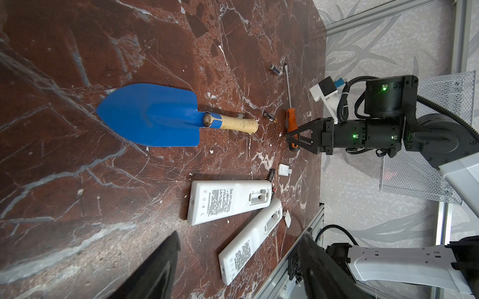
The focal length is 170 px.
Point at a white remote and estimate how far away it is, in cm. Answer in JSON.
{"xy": [218, 198], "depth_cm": 22.6}
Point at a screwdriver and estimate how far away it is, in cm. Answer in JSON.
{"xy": [292, 111], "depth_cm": 41.8}
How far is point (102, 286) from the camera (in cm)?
14.7
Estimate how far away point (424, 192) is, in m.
0.561
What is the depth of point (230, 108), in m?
0.263
